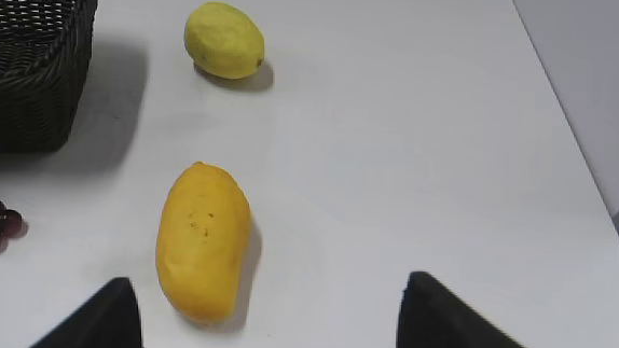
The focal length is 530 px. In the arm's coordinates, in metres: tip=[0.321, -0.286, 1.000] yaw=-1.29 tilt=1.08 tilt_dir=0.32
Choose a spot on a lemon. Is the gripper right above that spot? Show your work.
Lemon: pixel (223, 40)
Going straight down, the gripper lands: below the picture
Gap right in the picture: about -0.046 m
Gap up in the picture: about 0.348 m
Picture right, in the arm's axes = (cos(yaw), sin(yaw)) = (cos(-1.29), sin(-1.29)) = (0.277, -0.961)
Picture up, in the arm's axes = (-sin(yaw), cos(yaw)) = (0.961, 0.277)
Move = gap right * picture right + gap up * picture up = -0.046 * (0.277, -0.961) + 0.348 * (0.961, 0.277) = (0.322, 0.141) m
New position = tip + move = (0.321, -0.286) + (0.322, 0.141) = (0.643, -0.145) m
Distance to move = sqrt(0.322^2 + 0.141^2) = 0.352 m
Lined up (within 0.02 m)? 0.352 >= 0.02, so no
